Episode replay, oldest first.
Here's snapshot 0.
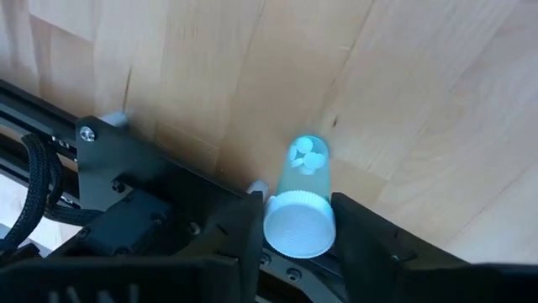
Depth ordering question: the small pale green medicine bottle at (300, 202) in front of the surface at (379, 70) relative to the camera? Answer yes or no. yes
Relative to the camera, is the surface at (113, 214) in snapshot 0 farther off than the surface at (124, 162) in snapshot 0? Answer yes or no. no
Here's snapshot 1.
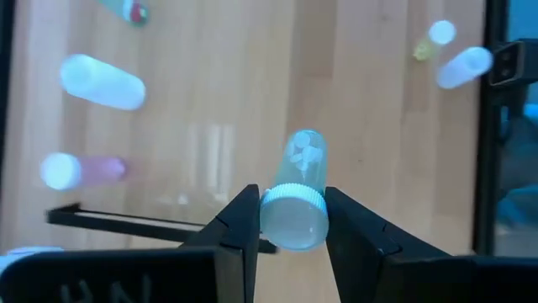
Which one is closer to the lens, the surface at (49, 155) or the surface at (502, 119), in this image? surface at (502, 119)
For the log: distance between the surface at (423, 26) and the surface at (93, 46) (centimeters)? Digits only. 39.7
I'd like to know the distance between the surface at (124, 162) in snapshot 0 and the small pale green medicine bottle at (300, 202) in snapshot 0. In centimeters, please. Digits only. 12.3
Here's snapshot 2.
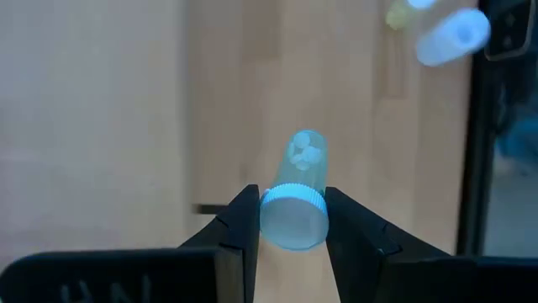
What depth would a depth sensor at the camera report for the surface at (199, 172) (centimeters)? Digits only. 31.4
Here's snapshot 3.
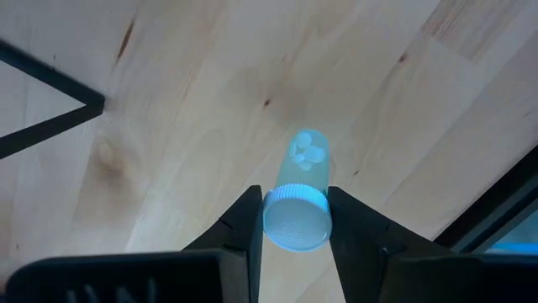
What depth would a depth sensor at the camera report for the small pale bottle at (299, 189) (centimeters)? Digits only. 9.6
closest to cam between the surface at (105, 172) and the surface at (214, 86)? surface at (214, 86)
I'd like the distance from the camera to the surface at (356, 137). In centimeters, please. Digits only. 16.2
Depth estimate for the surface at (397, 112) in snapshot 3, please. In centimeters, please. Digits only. 15.4
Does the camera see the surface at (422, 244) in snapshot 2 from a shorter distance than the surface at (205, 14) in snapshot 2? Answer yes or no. yes
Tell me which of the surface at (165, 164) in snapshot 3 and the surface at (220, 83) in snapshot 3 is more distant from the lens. surface at (165, 164) in snapshot 3
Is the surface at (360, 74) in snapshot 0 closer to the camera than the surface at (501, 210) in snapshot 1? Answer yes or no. yes
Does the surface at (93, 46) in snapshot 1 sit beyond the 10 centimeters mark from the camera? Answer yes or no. yes
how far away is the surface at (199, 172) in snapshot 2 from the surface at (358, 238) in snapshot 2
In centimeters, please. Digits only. 26.7
